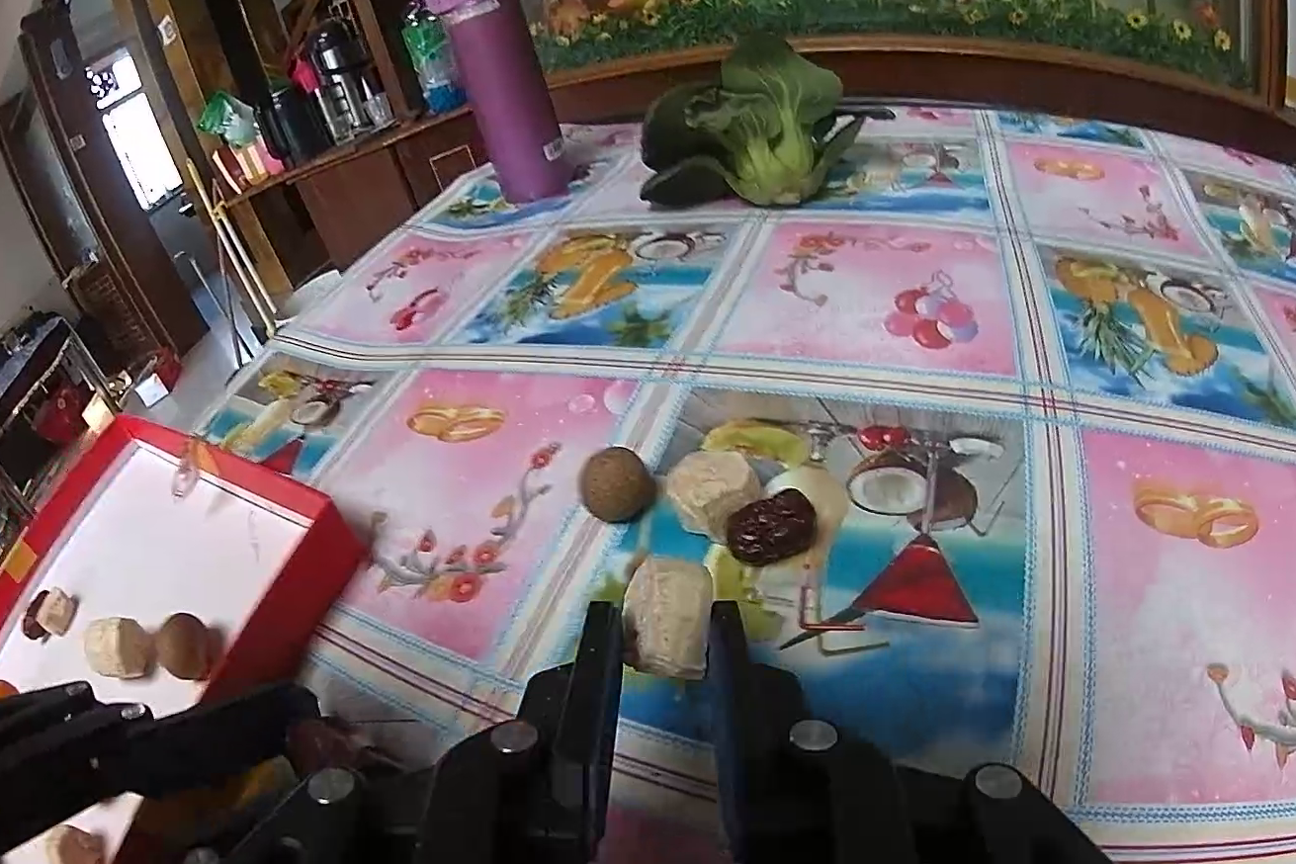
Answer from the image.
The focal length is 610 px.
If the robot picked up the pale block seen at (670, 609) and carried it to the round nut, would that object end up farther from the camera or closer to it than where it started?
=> Farther
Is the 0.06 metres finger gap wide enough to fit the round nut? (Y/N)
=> Y
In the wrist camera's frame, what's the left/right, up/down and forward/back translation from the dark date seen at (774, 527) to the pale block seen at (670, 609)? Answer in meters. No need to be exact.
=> 0.03 metres to the left, 0.01 metres down, 0.04 metres back
